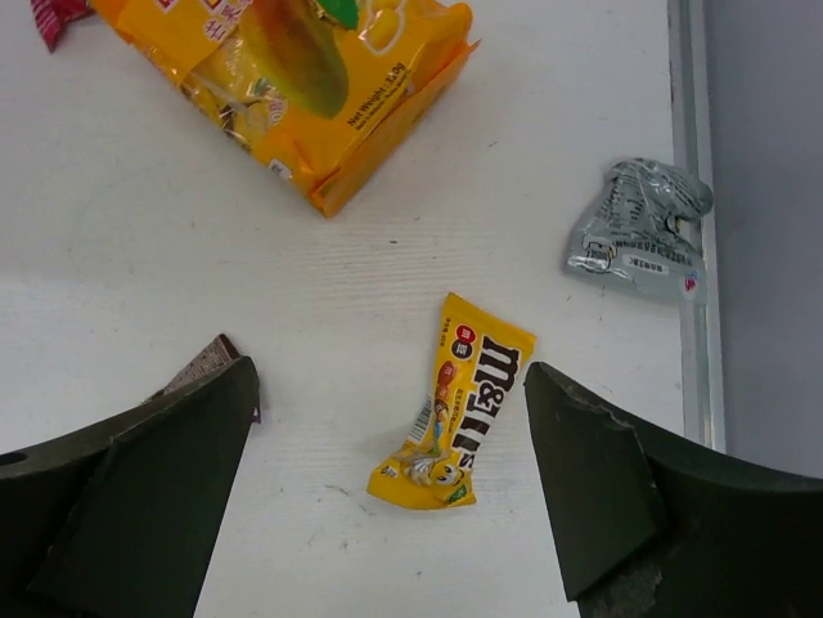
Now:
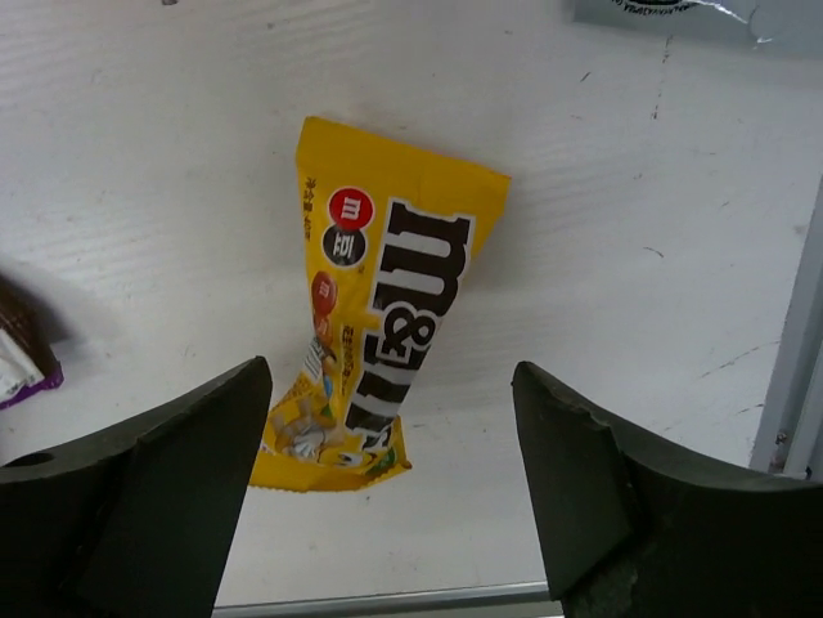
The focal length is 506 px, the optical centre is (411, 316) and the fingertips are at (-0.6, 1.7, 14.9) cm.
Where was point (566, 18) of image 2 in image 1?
[560, 273]
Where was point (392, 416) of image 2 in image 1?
[479, 443]
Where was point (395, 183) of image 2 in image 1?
[485, 328]
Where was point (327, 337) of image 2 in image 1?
[446, 397]
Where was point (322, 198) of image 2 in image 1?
[453, 327]
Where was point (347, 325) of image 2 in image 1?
[460, 388]
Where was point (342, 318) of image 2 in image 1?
[457, 385]
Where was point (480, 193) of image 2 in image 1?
[523, 341]
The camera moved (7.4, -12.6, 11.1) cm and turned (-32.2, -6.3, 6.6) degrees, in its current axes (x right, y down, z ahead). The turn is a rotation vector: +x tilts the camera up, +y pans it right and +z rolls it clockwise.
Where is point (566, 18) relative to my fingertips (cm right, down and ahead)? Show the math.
In image 1: (560, 273)
Lens distortion: small
With the camera's turn undone = (560, 273) rotated by (32.2, 6.3, -6.6) degrees = (646, -106)
Disparity in y = -106 - 18 = -124 px
Pixels from centre = -106 - 316 = -422 px
Depth = (focal length × move down - pixels from centre × move ahead) / disparity = (506 × (-12.6) - (-422) × 11.1) / (-124) = (-6375.6 - (-4684.2)) / (-124) = -1691.4 / (-124) = 13.6 cm
Right of the camera = (x - centre x) × depth / focal length = (566 - 411) × 13.6 / 506 = 4.2 cm
Down from the camera = (y - centre y) × depth / focal length = (18 - 316) × 13.6 / 506 = -8.0 cm
Offset = (right, down, depth) - fingertips = (4.2, -8.0, 13.6) - (-0.6, 1.7, 14.9) = (4.8, -9.7, -1.3) cm
Between the fingers? no
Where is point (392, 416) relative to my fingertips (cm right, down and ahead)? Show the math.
In image 1: (479, 443)
Lens distortion: small
With the camera's turn undone = (479, 443) rotated by (32.2, 6.3, -6.6) degrees = (538, 138)
Disparity in y = 138 - 416 = -278 px
Pixels from centre = 138 - 316 = -178 px
Depth = (focal length × move down - pixels from centre × move ahead) / disparity = (506 × (-12.6) - (-178) × 11.1) / (-278) = (-6375.6 - (-1975.8)) / (-278) = -4399.8 / (-278) = 15.8 cm
Right of the camera = (x - centre x) × depth / focal length = (392 - 411) × 15.8 / 506 = -0.6 cm
Down from the camera = (y - centre y) × depth / focal length = (416 - 316) × 15.8 / 506 = 3.1 cm
Offset = (right, down, depth) - fingertips = (-0.6, 3.1, 15.8) - (-0.6, 1.7, 14.9) = (0.0, 1.4, 0.9) cm
Between the fingers? maybe
